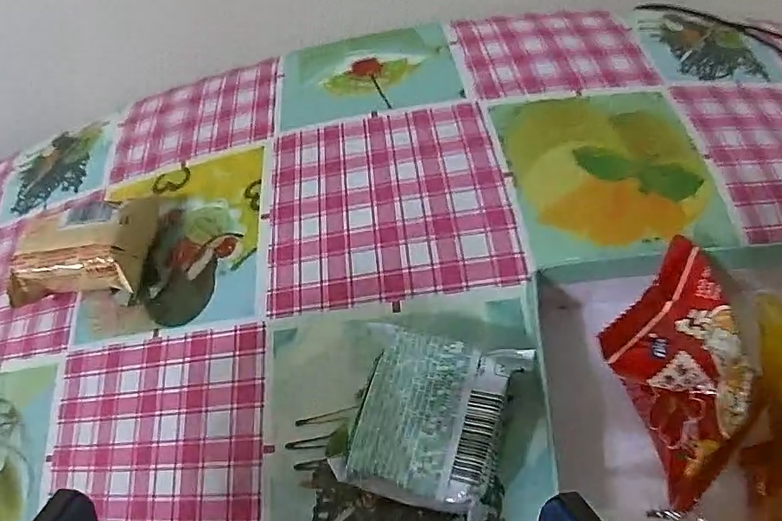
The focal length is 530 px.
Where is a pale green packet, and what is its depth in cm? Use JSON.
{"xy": [429, 421], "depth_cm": 18.2}
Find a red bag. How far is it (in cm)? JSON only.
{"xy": [684, 369], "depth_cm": 14.2}
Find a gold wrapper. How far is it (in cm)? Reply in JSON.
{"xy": [84, 257], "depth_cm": 26.0}
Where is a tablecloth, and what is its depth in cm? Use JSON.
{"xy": [391, 213], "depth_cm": 25.3}
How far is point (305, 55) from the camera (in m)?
0.333
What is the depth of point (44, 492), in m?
0.244
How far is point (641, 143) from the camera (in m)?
0.229
